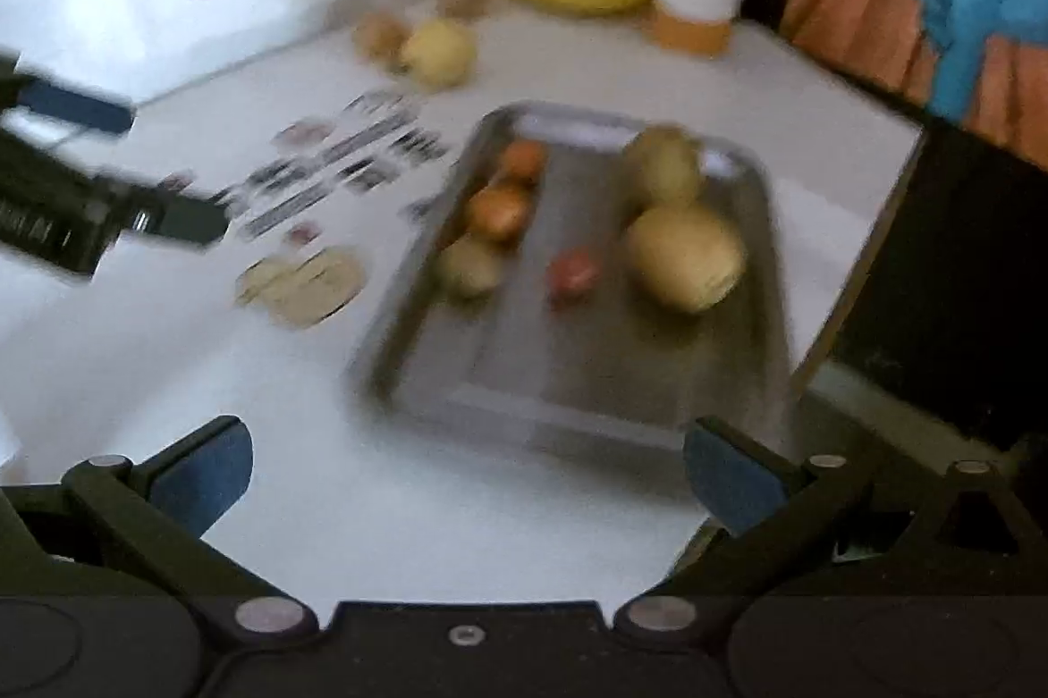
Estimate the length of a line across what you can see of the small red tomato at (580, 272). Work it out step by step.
Actual span ≈ 2.8 cm
Opposite edges: (547, 281), (599, 268)
Apparent span = √((599 - 547)² + (281 - 268)²) = 54 px
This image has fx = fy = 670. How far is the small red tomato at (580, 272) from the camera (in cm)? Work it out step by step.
Distance from the camera = focal length × actual span / apparent span = 670 × 2.8 / 54 = 34.7 cm
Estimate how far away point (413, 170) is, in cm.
44.1
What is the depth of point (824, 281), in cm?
37.6
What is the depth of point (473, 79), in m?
0.54
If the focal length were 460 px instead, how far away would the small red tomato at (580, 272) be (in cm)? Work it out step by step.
Distance from the camera = focal length × actual span / apparent span = 460 × 2.8 / 54 = 23.9 cm
